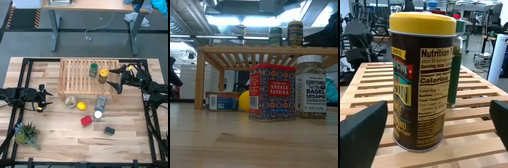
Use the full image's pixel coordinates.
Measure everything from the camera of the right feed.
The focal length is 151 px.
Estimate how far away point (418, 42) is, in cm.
9.2
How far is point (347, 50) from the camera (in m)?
0.462
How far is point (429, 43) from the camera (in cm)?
9.4
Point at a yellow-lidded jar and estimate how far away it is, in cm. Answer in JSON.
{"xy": [423, 79], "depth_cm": 10.3}
